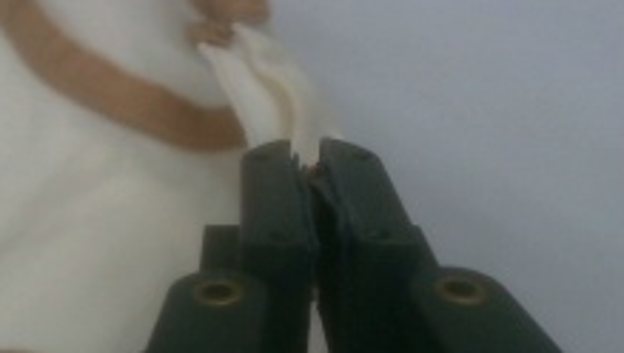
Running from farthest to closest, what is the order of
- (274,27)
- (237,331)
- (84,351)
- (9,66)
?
(274,27) → (9,66) → (84,351) → (237,331)

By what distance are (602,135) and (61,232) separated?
0.147 metres

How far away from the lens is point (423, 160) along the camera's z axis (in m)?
0.166

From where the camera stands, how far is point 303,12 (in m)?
0.180

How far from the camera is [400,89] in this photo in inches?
6.89

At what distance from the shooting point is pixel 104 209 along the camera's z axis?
143 millimetres

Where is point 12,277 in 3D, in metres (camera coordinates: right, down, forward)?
(-0.067, 0.023, 0.133)

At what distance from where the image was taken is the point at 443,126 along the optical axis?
172 mm

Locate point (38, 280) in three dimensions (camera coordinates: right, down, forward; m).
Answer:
(-0.061, 0.023, 0.134)

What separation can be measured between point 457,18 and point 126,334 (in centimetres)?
13.1

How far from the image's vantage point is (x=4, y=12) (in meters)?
0.160

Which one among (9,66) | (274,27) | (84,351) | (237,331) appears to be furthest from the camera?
(274,27)

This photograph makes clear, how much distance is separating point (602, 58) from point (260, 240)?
0.157m

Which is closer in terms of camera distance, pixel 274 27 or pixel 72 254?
pixel 72 254

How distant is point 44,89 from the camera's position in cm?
15.3

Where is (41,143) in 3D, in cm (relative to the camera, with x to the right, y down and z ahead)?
(-6.7, -0.8, 14.7)

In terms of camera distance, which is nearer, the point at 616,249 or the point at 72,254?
the point at 72,254

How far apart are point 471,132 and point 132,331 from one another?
0.102 m

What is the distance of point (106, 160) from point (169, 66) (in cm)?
3.2

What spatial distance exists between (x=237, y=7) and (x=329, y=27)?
0.027m

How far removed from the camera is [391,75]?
17.6 centimetres

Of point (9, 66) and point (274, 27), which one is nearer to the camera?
point (9, 66)

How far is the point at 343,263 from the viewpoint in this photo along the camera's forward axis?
0.080m
